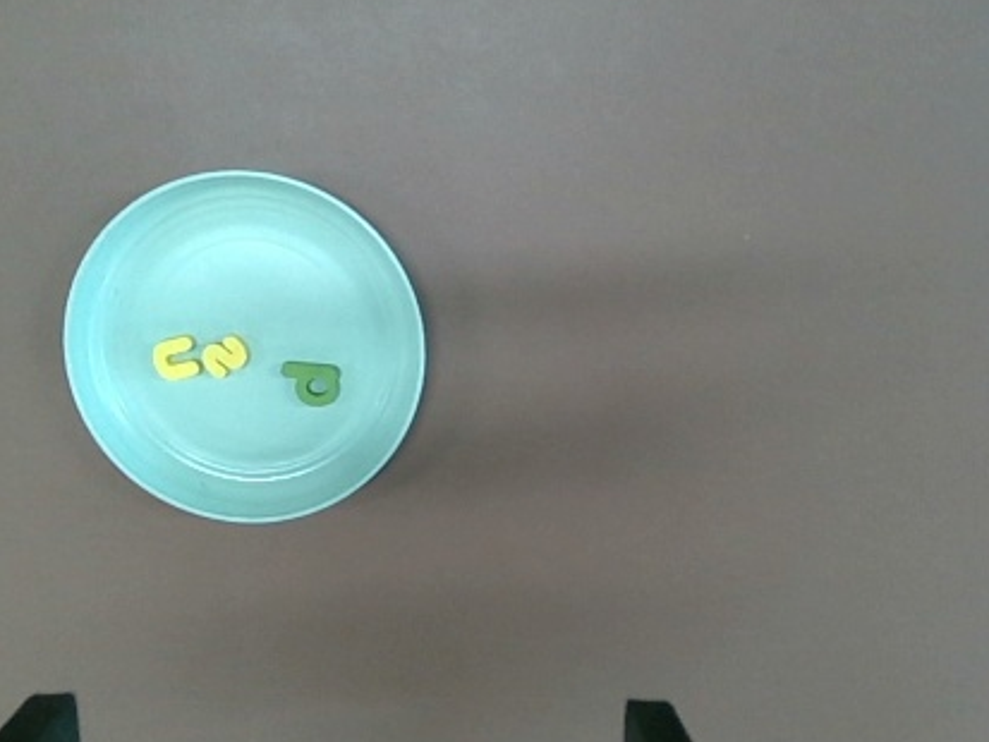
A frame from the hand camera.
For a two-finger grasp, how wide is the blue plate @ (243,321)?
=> 0.198 m
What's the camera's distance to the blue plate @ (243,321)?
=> 0.527 m
